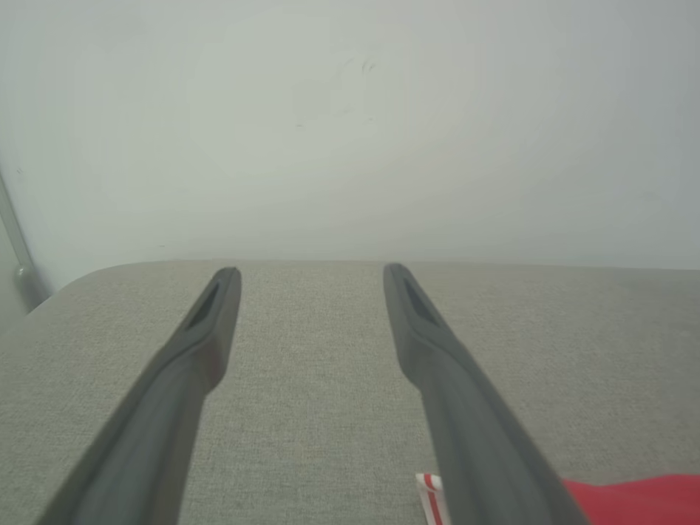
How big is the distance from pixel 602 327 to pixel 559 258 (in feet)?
1.270

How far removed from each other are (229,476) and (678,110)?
2.759ft

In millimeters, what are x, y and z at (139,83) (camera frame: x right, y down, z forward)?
(-337, -288, 546)

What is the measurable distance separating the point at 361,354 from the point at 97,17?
62.3 centimetres

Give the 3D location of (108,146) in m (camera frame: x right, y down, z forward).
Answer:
(-0.417, -0.201, 0.590)

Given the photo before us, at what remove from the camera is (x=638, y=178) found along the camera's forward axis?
0.664m

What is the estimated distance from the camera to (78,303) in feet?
1.291

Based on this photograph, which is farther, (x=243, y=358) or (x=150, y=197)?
(x=150, y=197)

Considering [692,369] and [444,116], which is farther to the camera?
[444,116]

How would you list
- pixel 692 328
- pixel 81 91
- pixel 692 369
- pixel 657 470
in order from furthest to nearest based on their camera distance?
pixel 81 91, pixel 692 328, pixel 692 369, pixel 657 470

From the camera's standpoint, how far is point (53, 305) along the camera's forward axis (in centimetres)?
39.6

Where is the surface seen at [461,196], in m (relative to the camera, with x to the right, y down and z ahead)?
(0.201, -0.120, 0.659)

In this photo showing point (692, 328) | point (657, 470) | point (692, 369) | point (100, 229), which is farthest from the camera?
point (100, 229)

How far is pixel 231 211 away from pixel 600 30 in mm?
669

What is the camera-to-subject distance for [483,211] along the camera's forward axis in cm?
67.5

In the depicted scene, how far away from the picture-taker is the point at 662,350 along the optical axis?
35.1 centimetres

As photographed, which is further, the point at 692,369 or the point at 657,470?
the point at 692,369

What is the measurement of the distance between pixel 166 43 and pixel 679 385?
0.743 metres

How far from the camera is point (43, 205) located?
0.635 meters

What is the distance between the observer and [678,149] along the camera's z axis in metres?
0.643

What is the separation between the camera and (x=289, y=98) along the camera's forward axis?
0.570 meters

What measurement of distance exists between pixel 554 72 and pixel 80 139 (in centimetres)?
79.5

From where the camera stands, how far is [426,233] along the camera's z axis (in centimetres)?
68.7
